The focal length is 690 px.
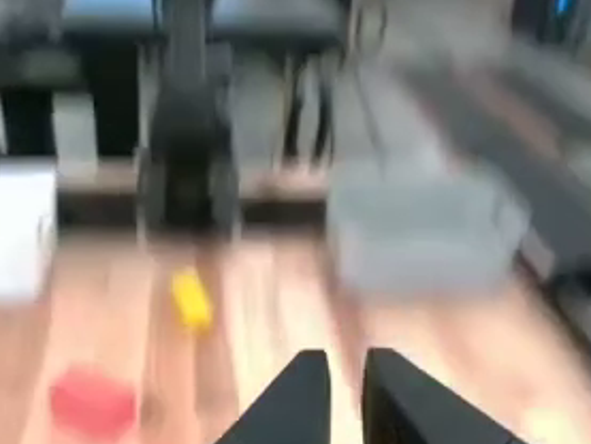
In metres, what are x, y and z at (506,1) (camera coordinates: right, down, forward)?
(1.506, -1.571, 5.073)

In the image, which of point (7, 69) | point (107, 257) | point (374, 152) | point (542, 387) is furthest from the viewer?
point (374, 152)

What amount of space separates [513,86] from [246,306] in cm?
393.8

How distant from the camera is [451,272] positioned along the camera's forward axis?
713 mm

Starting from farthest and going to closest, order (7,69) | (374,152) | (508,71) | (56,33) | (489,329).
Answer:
1. (508,71)
2. (374,152)
3. (56,33)
4. (7,69)
5. (489,329)

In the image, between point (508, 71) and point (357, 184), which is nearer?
point (357, 184)

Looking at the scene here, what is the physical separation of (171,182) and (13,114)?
1.502ft

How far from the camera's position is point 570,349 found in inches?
25.97

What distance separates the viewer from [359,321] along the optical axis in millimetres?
679

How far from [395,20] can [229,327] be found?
190.98 inches

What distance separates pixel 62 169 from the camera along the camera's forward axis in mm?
900

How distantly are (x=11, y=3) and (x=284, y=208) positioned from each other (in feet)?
2.49

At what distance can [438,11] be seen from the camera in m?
5.30

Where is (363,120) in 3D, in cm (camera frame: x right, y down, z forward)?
(34.6, -51.2, 358.7)

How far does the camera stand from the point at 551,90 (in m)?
4.22

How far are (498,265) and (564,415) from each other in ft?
0.60

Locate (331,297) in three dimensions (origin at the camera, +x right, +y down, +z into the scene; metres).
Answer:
(0.037, 0.078, 0.710)

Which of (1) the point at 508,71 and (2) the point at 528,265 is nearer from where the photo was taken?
(2) the point at 528,265

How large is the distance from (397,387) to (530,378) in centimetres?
57.5

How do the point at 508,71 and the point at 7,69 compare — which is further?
the point at 508,71

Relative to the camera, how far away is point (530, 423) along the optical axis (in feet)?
1.86

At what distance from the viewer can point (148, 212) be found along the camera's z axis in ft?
2.60

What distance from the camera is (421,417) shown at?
80 millimetres
